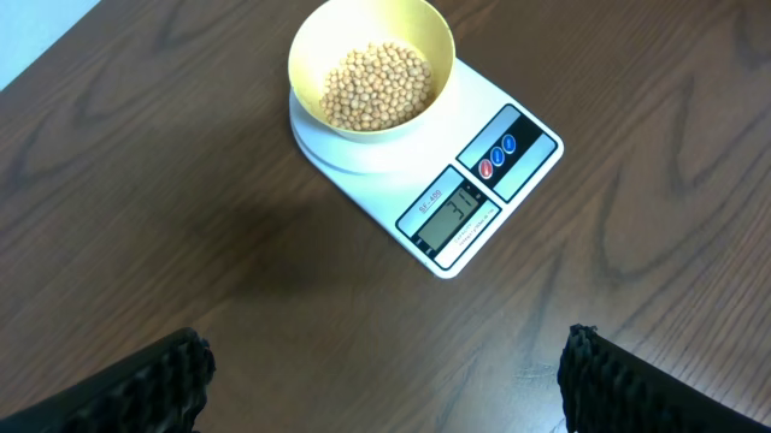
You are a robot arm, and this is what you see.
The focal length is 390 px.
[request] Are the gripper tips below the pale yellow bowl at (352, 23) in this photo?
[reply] yes
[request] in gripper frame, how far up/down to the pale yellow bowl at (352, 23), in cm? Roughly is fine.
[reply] 7 up
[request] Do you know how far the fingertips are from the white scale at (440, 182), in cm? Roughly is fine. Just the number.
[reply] 23
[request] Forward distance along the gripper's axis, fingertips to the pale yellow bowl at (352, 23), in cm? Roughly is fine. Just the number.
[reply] 27
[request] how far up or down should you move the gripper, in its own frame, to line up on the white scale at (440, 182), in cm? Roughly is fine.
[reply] 4 down
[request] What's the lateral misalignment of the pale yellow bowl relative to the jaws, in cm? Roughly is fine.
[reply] 3 left
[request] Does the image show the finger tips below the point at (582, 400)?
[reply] no
